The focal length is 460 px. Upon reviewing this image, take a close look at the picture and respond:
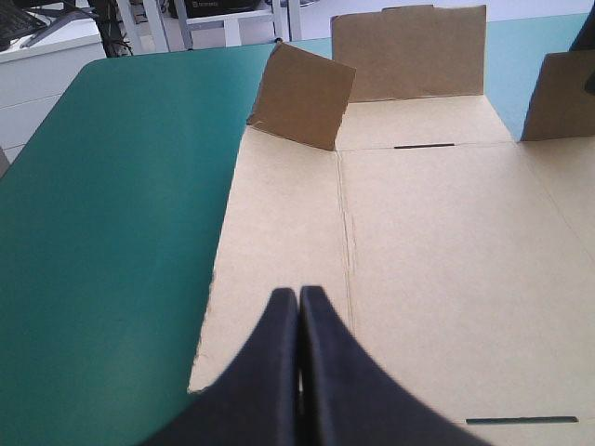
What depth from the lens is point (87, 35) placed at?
1.608 m

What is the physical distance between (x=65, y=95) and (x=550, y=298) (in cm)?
62.7

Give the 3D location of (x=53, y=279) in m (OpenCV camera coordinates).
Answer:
(-0.194, 0.064, 0.374)

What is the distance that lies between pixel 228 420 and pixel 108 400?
0.880 ft

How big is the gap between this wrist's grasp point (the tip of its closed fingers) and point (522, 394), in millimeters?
218

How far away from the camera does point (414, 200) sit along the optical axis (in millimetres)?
413

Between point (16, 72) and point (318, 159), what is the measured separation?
1.554m

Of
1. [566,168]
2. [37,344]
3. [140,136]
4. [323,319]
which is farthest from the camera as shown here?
[140,136]

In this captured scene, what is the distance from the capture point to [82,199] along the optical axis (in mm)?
454

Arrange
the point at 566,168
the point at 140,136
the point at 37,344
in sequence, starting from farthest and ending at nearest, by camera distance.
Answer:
the point at 140,136 > the point at 566,168 > the point at 37,344

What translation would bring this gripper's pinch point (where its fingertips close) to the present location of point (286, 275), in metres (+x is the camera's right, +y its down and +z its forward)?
(-0.007, 0.025, 0.222)

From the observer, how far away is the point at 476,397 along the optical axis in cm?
27.3

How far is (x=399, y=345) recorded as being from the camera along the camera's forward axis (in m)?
0.303

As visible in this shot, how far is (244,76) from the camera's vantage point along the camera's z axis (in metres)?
0.647

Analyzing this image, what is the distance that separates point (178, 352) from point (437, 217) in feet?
0.765

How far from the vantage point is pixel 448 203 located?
407 mm

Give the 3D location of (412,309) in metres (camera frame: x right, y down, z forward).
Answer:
(0.083, 0.077, 0.323)

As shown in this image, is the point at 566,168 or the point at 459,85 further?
the point at 459,85

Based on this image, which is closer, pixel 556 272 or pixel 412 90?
pixel 556 272

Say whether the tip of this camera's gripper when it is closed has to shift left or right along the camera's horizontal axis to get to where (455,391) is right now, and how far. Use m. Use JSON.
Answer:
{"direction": "right", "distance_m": 0.094}

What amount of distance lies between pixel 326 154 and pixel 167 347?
0.249 m

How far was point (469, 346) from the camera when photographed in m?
0.299

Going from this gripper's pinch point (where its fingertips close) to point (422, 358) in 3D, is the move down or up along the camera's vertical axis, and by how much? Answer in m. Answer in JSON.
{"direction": "down", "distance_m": 0.069}

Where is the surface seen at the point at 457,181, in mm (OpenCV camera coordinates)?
(152, -17, 429)

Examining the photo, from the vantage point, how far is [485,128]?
49.3 centimetres

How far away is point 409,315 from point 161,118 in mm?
394

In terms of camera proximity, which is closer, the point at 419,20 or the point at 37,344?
the point at 37,344
